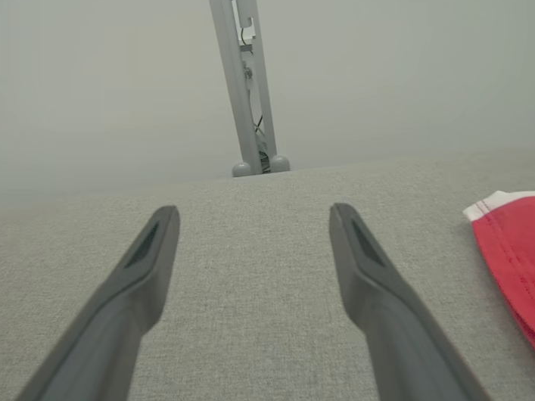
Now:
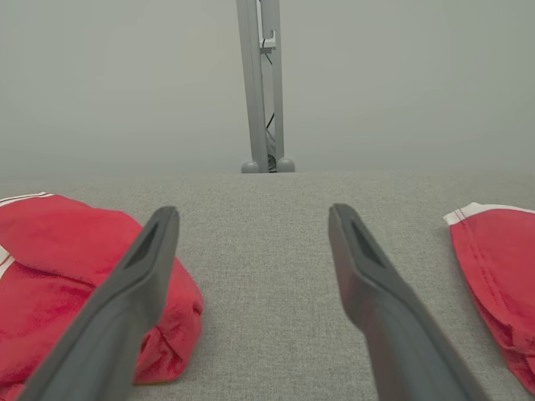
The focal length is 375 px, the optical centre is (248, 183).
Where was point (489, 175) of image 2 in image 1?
[506, 155]
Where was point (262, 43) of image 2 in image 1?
[241, 40]
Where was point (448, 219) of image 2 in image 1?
[469, 213]
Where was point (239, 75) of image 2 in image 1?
[220, 72]
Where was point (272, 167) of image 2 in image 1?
[266, 167]
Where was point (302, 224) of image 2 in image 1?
[295, 234]
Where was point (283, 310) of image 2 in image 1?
[275, 350]
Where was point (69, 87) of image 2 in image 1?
[40, 103]
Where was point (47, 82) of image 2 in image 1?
[16, 100]
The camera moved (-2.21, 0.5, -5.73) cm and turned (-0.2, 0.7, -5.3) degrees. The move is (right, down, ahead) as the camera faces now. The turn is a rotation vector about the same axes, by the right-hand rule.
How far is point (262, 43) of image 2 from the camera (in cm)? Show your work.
In image 1: (241, 40)
Lens distortion: small
Corrected for the turn = (241, 40) rotated by (0.2, -0.7, 5.3) degrees = (250, 38)
Parallax in x = 250 − 262 = -12 px
Pixels from centre = 250 − 248 = 2 px
Depth = (focal length × move right − pixels from centre × move ahead) ÷ parallax = (375 × (-2.21) − 2 × (-5.73)) ÷ (-12) = (-828.75 − (-11.46)) ÷ (-12) = -817.29 ÷ (-12) = 68.1 cm
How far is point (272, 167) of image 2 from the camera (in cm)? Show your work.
In image 1: (266, 167)
Lens distortion: small
Corrected for the turn = (266, 167) rotated by (0.2, -0.7, 5.3) degrees = (263, 167)
Parallax in x = 263 − 272 = -9 px, too small to triangulate
Depth ≈ 83.1 cm
